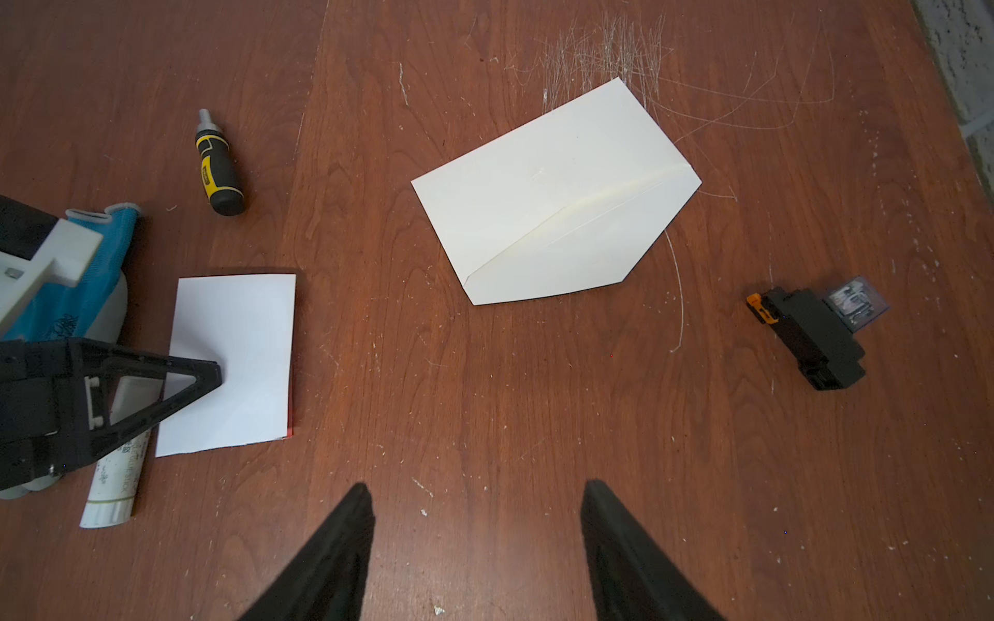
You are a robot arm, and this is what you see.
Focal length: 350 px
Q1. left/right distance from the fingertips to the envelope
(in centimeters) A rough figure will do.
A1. right 7 centimeters

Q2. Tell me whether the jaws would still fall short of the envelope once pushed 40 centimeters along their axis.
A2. no

